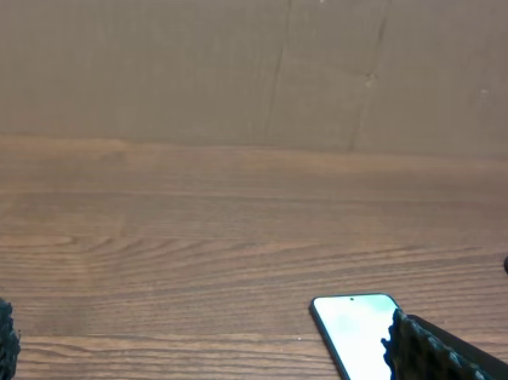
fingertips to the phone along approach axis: 0.175 metres.
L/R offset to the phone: 0.123 metres right.
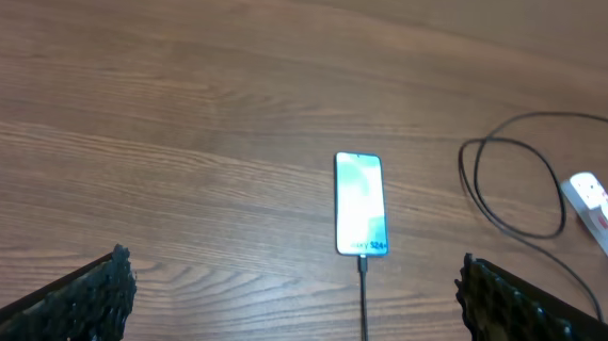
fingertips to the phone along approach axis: 0.384 metres.
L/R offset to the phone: 0.091 metres right.
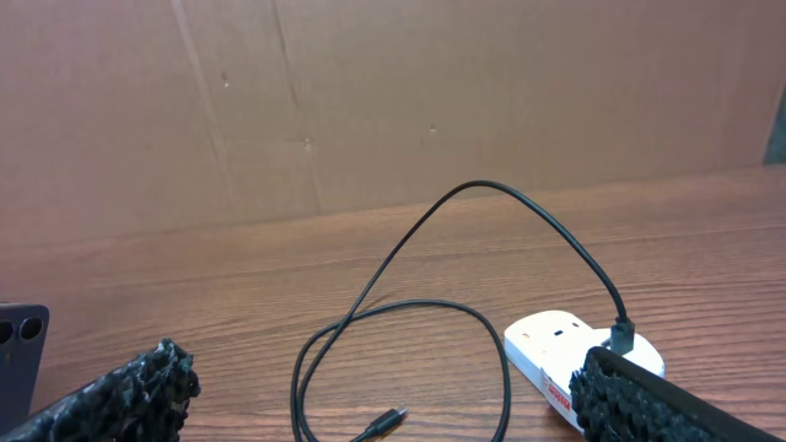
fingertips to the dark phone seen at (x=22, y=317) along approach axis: 0.110 metres.
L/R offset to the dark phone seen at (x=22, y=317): 0.211 metres left.
